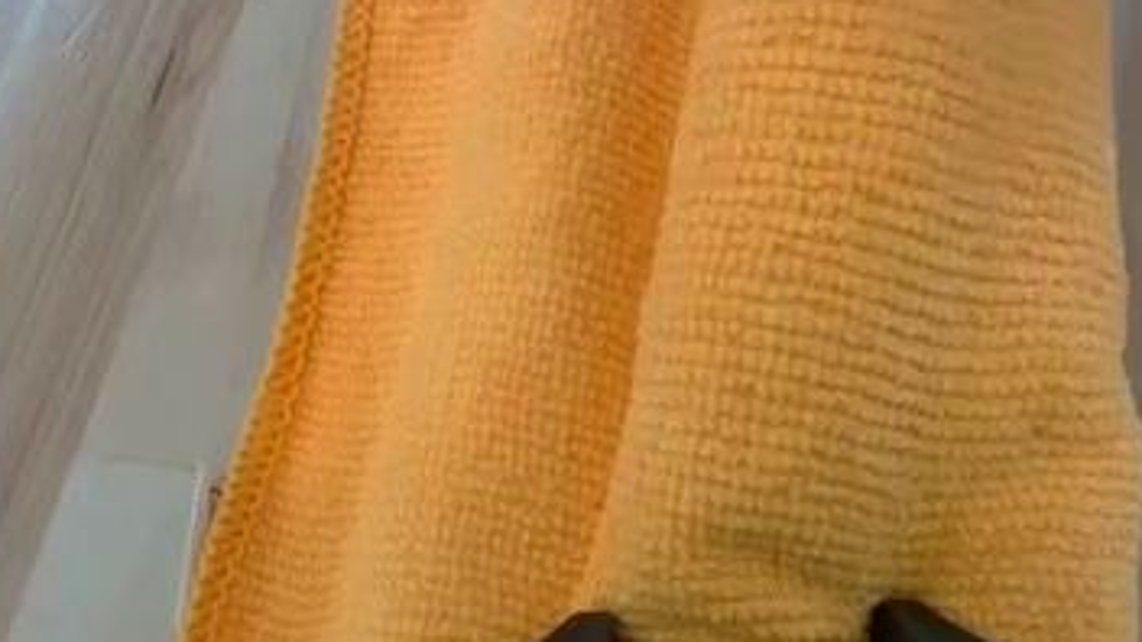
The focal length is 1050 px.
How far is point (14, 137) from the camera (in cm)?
15.1
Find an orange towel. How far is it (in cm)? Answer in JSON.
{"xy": [692, 377], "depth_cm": 10.3}
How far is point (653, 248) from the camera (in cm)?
12.0
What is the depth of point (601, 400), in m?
0.117
